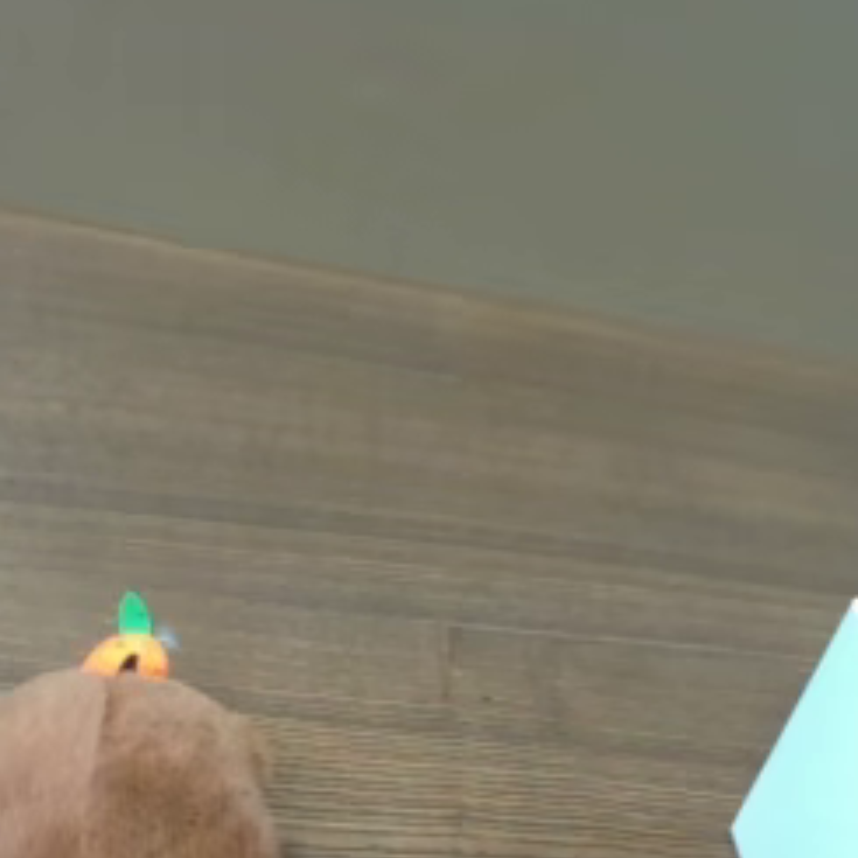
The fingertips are 17.0 cm off the work surface.
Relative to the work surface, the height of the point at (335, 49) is 11.3 cm.
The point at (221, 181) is 3.5 cm above the work surface.
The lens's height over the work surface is 24.6 cm.
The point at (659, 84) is 13.2 cm above the work surface.
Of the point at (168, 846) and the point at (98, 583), the point at (168, 846) is higher.
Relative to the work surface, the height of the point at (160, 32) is 10.2 cm.
